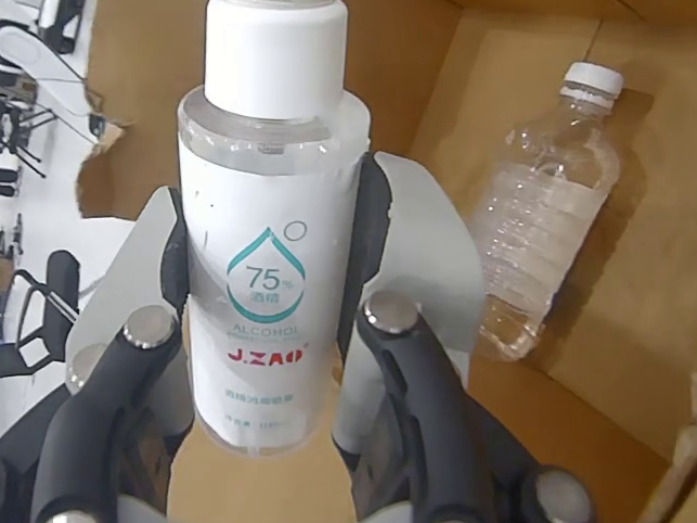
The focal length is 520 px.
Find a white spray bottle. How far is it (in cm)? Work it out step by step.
Pixel: (274, 138)
Endpoints: (178, 133), (369, 126)
Apparent span = √((369 - 178)² + (133 - 126)²) = 191 px
True span ≈ 3.7 cm
Depth = focal length × true span / apparent span = 520 × 3.7 / 191 = 10.1 cm
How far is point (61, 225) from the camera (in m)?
3.90
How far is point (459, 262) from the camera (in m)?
0.09
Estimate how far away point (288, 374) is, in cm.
12.1
